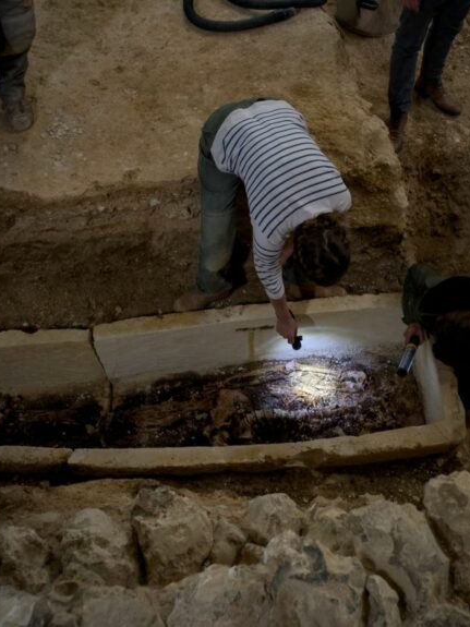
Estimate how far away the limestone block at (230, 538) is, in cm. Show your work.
Endpoints: (226, 518), (226, 565)
Real span ≈ 17.3 cm
Apparent span = 565 - 518 = 47 px
Focal length ≈ 590 px
Distance = focal length * real span / apparent span = 590 * 17.3 / 47 = 217.2 cm
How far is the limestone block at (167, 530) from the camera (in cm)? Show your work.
Endpoints: (164, 486), (164, 584)
Real span ≈ 35.7 cm
Apparent span = 584 - 486 = 98 px
Distance = focal length * real span / apparent span = 590 * 35.7 / 98 = 214.9 cm
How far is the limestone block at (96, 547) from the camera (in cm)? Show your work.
Endpoints: (55, 554), (133, 554)
Real span ≈ 27.5 cm
Apparent span = 133 - 55 = 78 px
Distance = focal length * real span / apparent span = 590 * 27.5 / 78 = 208.0 cm
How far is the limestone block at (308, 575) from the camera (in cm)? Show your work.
Endpoints: (266, 579), (366, 579)
Real span ≈ 31.1 cm
Apparent span = 366 - 266 = 100 px
Distance = focal length * real span / apparent span = 590 * 31.1 / 100 = 183.5 cm
